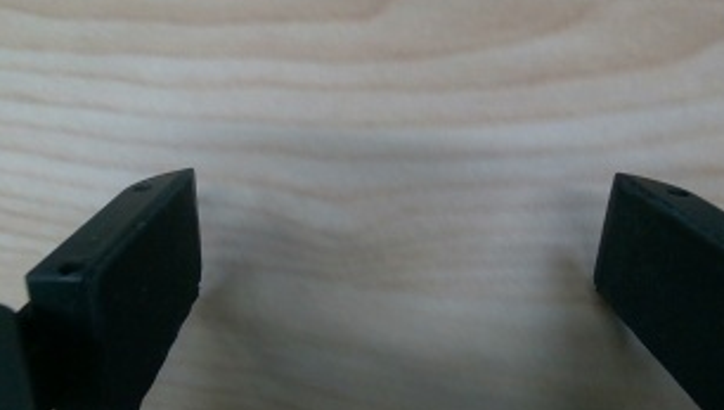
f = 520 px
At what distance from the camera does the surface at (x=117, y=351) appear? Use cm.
6.6 cm
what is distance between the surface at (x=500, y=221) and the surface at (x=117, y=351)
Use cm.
7.9 cm
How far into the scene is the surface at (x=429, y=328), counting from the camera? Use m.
0.103 m
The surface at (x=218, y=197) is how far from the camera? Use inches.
4.5 in
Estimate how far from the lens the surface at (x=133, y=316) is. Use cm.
7.0 cm
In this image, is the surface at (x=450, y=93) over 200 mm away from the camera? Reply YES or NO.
NO
